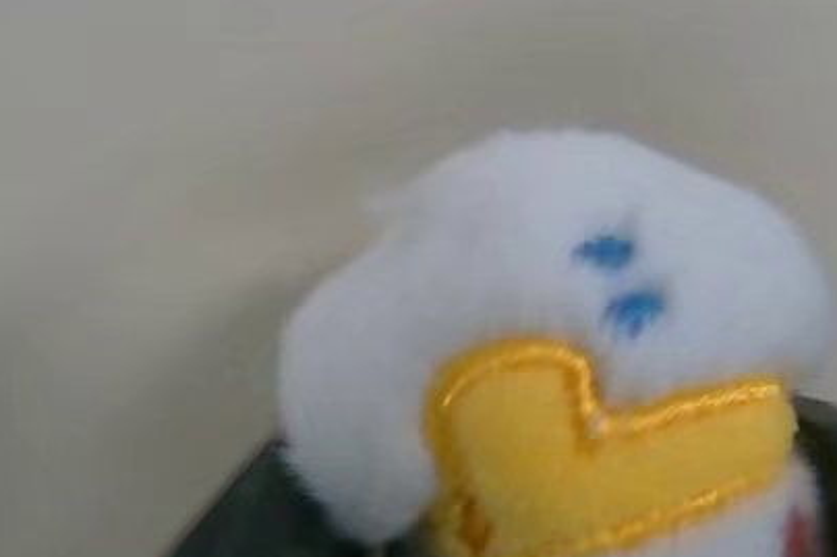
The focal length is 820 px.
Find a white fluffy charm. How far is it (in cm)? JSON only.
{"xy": [533, 392], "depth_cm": 6.9}
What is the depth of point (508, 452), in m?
0.07
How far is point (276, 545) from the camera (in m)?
0.07
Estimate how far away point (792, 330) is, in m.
0.08
